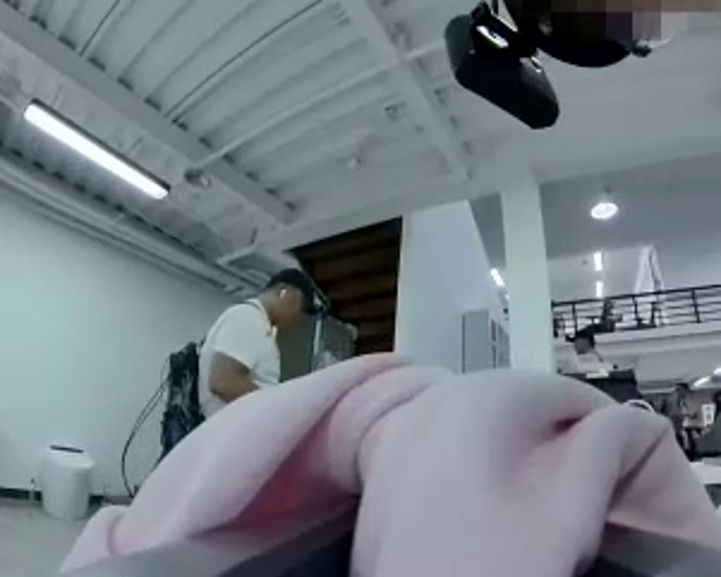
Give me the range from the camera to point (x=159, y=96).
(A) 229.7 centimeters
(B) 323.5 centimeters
A
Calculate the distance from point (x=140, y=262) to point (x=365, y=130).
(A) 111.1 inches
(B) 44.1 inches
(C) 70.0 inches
A
